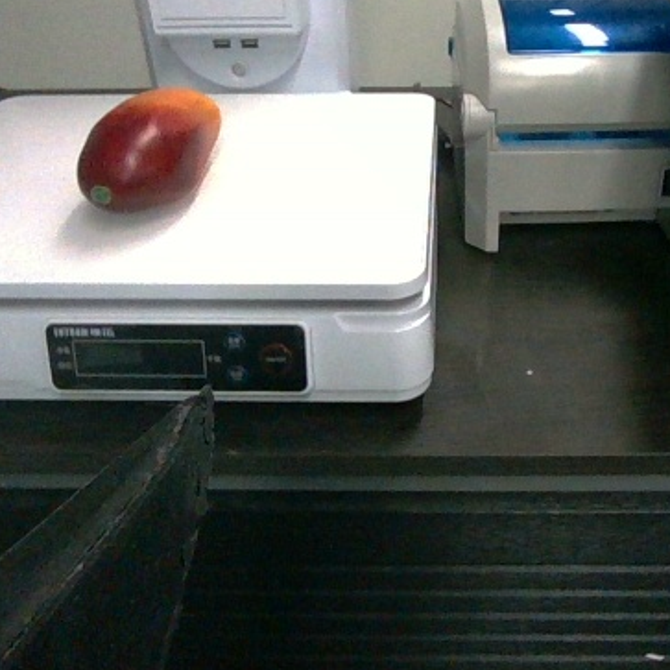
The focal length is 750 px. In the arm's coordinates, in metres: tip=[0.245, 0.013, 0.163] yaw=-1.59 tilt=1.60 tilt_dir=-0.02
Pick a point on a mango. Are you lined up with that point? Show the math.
Mango: pixel (148, 148)
Where the gripper would land if it went straight down: below the picture
Offset right in the picture ≈ -0.165 m
Offset up in the picture ≈ 0.289 m
Picture right, in the arm's axes = (cos(yaw), sin(yaw)) = (cos(-1.59), sin(-1.59)) = (-0.019, -1.000)
Picture up, in the arm's axes = (-sin(yaw), cos(yaw)) = (1.000, -0.019)
Move = offset right × picture right + offset up × picture up = -0.165 × (-0.019, -1.000) + 0.289 × (1.000, -0.019) = (0.292, 0.160) m
New position = tip + move = (0.245, 0.013) + (0.292, 0.160) = (0.537, 0.173) m
Distance to move = √(0.292² + 0.160²) = 0.333 m
Lined up (within 0.02 m)? 0.333 ≥ 0.02, so no
